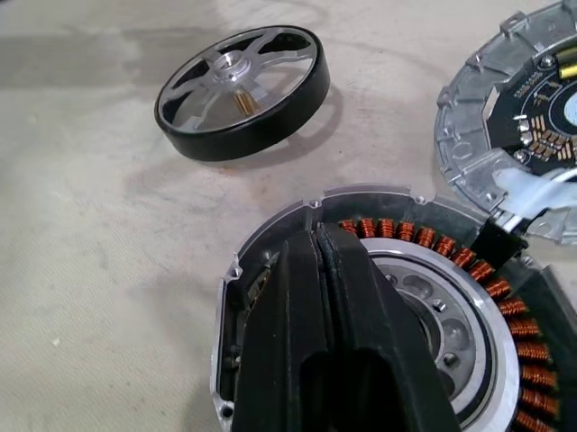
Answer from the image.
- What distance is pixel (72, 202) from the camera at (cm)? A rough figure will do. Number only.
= 15
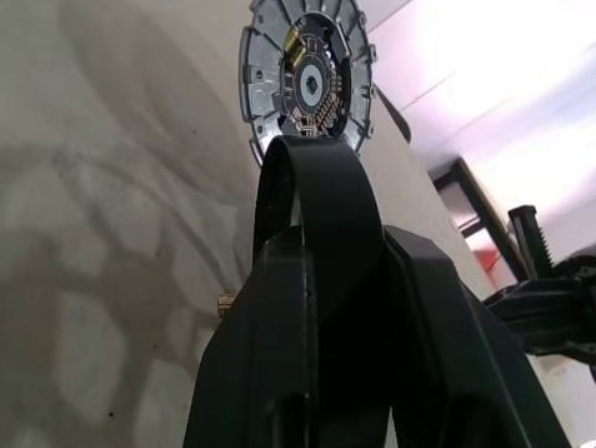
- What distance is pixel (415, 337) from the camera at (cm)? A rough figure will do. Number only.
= 7
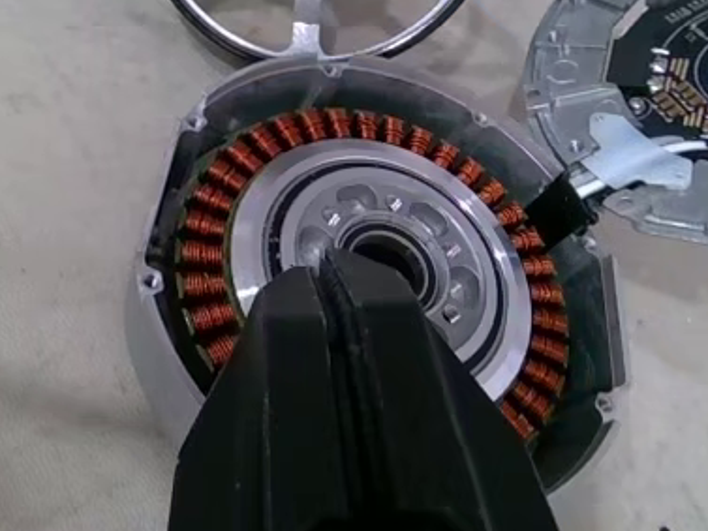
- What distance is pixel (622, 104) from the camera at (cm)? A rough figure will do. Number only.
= 17
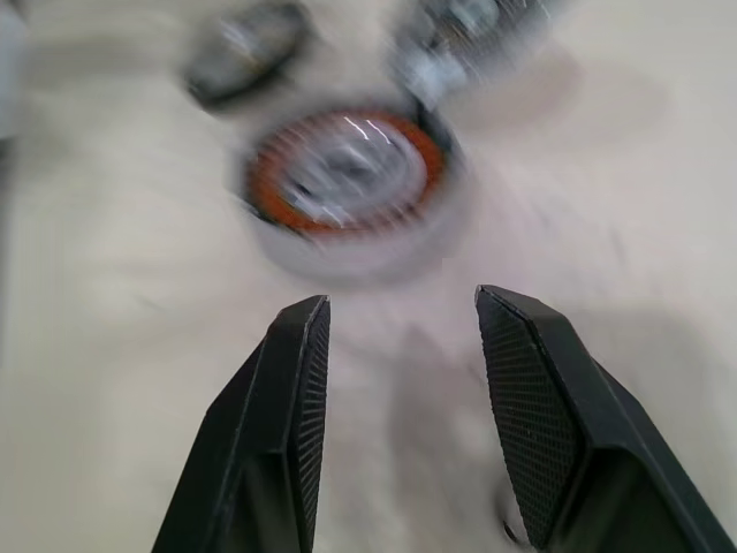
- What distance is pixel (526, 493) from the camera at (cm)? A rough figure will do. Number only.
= 7
